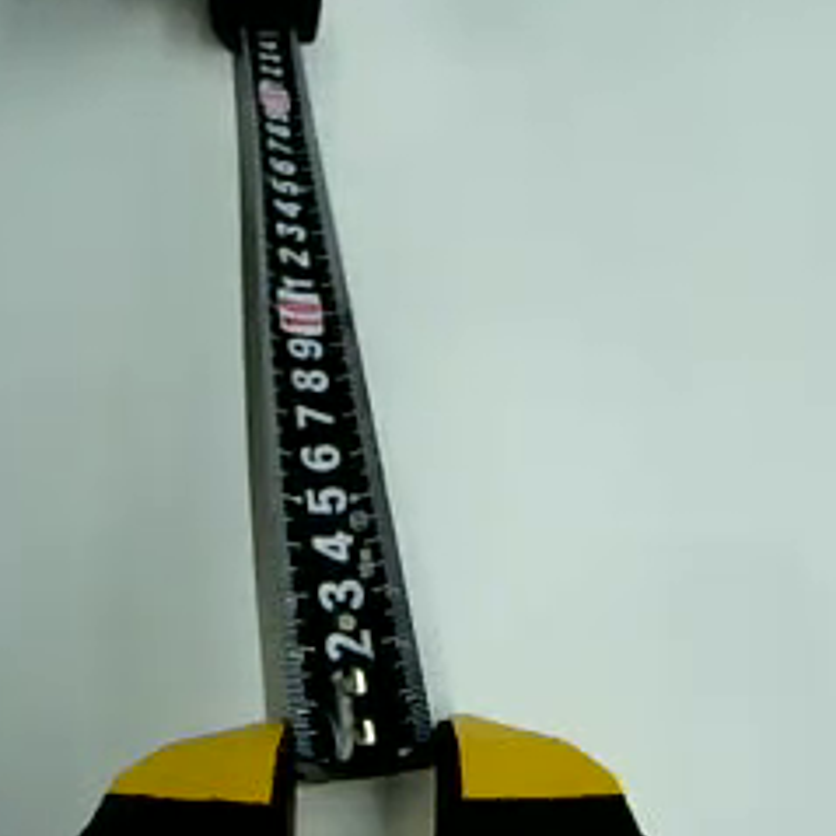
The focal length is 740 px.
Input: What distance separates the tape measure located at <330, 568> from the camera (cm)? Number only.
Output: 14.2
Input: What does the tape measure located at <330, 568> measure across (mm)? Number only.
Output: 27
